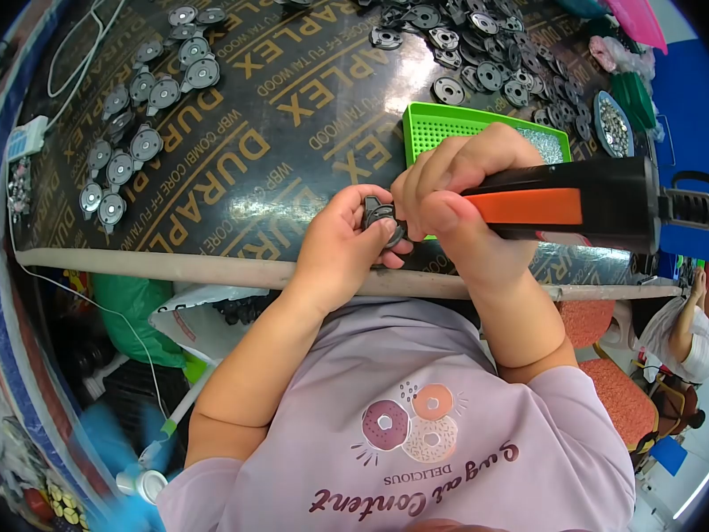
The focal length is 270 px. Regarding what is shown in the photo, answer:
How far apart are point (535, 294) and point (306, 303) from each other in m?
0.20

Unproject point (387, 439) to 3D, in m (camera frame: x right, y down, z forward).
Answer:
(0.028, 0.141, 0.190)

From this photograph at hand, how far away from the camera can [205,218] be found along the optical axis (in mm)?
280

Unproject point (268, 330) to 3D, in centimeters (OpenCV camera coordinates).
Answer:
(-7.8, 5.9, 23.5)

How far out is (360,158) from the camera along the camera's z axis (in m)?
0.29

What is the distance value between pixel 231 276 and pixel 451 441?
277mm

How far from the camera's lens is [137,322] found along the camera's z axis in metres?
0.77

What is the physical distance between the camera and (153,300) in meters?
0.85

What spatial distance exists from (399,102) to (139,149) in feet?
1.06

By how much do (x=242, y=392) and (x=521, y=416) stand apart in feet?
0.87

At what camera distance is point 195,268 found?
282 millimetres

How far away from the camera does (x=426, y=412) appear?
8.08 inches

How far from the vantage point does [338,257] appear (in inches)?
8.85

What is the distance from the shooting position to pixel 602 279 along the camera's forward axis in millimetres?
347

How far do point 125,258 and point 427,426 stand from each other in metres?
0.41

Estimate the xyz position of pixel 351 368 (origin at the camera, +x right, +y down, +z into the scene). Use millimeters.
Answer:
(-3, 110, 279)

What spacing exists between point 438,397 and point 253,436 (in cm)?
19.2

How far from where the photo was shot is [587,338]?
72.5 centimetres
